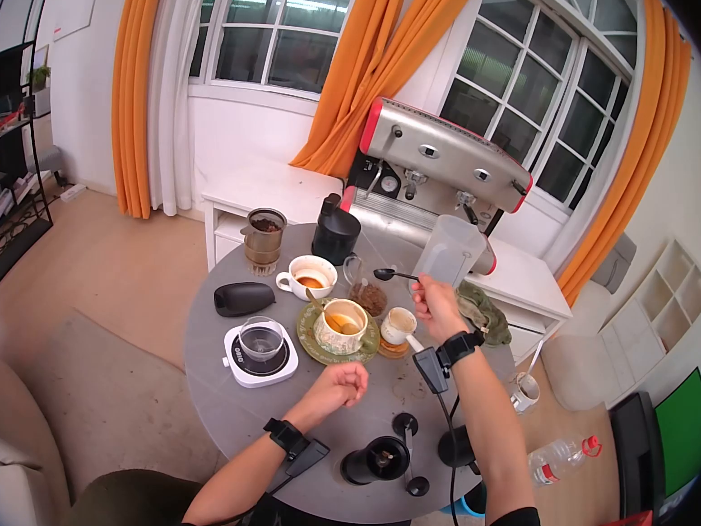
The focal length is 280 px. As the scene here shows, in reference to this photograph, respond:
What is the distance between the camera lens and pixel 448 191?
105.1cm

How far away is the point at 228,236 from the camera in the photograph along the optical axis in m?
1.129

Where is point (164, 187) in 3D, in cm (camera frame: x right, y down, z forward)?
(-116.7, -48.2, 141.9)

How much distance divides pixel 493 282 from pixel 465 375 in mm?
912

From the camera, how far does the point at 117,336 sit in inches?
35.66

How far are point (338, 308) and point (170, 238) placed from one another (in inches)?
58.79

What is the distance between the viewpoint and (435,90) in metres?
1.126

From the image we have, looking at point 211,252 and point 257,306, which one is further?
point 211,252

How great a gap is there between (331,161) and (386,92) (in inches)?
17.43

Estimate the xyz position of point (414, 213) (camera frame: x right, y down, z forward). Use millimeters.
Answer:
(245, -187, 1038)

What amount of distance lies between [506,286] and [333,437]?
3.514ft

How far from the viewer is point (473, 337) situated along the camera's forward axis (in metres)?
0.346

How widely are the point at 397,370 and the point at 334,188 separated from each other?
3.071ft

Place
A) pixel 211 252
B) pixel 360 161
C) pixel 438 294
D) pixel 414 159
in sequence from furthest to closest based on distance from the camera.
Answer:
pixel 211 252 → pixel 360 161 → pixel 414 159 → pixel 438 294

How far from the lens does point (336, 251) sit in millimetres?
707

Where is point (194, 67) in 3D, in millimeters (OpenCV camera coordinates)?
(-858, -1118, 1095)

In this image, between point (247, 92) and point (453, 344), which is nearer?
point (453, 344)

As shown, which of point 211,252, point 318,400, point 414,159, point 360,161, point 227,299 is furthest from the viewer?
point 211,252

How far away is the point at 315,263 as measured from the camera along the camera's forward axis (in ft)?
2.045

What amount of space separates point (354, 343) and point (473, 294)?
43.5 cm

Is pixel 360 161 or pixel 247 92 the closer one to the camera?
pixel 360 161

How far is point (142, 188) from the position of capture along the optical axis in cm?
127.5

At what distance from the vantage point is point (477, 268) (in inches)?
41.37
